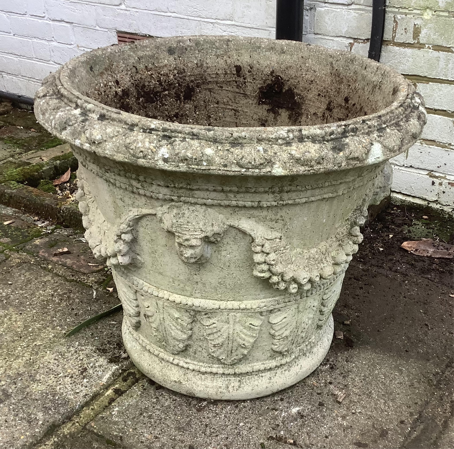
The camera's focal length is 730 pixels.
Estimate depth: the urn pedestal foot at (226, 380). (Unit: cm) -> 148.1 cm
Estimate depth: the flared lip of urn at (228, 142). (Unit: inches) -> 46.0 in
